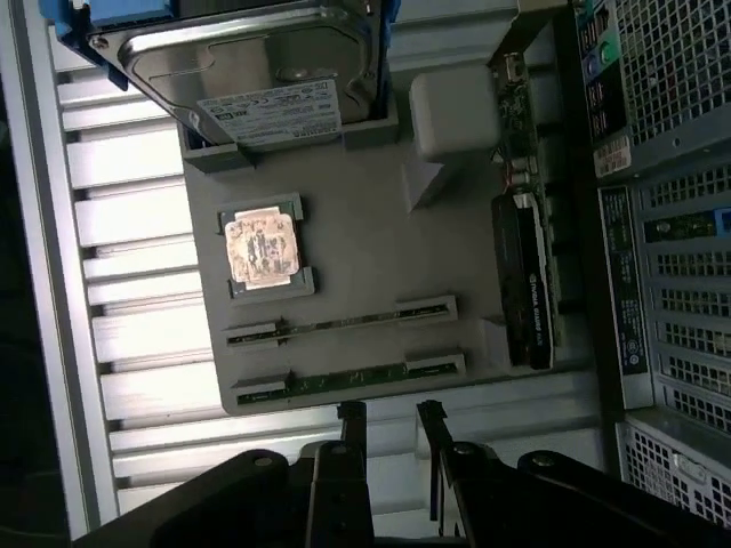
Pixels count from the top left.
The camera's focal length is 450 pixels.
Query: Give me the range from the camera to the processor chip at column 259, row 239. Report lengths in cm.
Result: 28.0 cm
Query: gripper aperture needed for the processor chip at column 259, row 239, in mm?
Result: 43 mm
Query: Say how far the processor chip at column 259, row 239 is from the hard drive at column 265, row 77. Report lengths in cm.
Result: 11.5 cm
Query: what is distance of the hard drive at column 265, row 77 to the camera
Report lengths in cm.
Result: 18.4 cm
